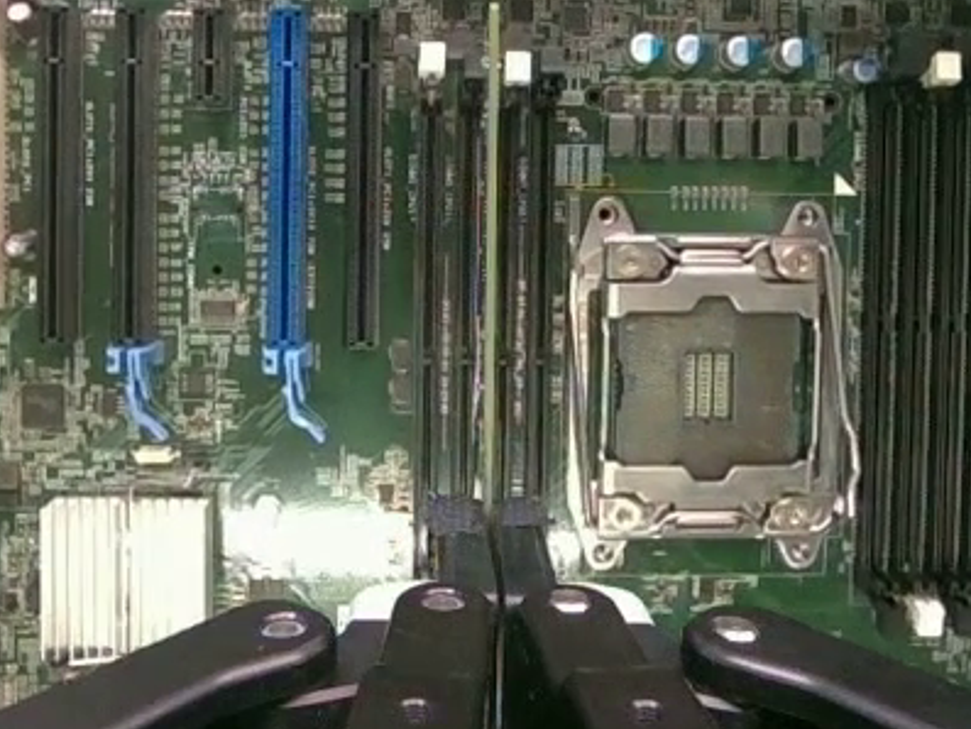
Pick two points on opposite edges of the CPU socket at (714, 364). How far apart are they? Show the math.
Actual span: about 8.3 cm
Opposite edges: (714, 236), (714, 536)
Span in the image = 536 - 236 = 300 px
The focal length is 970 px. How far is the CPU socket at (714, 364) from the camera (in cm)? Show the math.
Depth = focal length * actual span / span in the image = 970 * 8.3 / 300 = 26.8 cm
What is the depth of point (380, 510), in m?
0.267
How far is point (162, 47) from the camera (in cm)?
26.2
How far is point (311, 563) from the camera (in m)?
0.267
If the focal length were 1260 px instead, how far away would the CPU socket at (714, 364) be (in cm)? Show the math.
Depth = focal length * actual span / span in the image = 1260 * 8.3 / 300 = 34.9 cm
